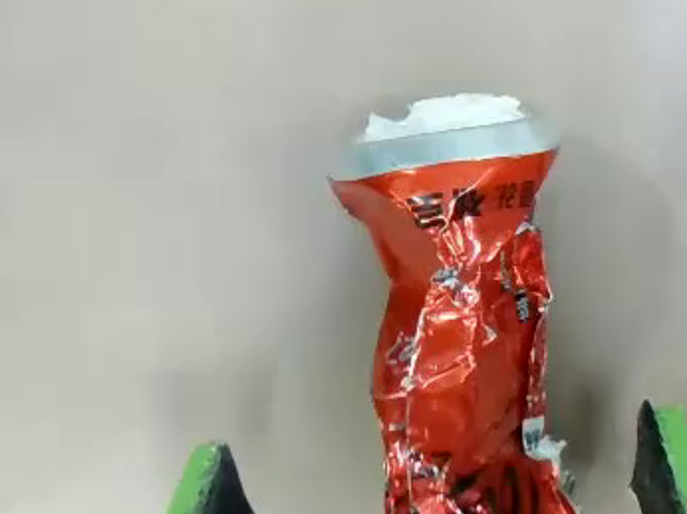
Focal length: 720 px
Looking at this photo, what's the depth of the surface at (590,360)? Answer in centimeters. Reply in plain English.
The surface at (590,360) lies at roughly 17.8 cm from the camera.
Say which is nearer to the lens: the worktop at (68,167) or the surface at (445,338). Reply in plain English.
Measured from the camera, the closer of the worktop at (68,167) and the surface at (445,338) is the surface at (445,338).
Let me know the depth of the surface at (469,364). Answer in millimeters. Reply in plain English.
The surface at (469,364) sits 141 mm from the camera.
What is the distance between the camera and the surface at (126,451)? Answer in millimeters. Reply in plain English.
The surface at (126,451) sits 212 mm from the camera.
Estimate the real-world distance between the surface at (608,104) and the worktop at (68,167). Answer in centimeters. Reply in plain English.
The actual distance between the surface at (608,104) and the worktop at (68,167) is close to 14.6 cm.
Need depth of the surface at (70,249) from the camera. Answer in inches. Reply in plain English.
From the lens, the surface at (70,249) is about 7.9 in away.
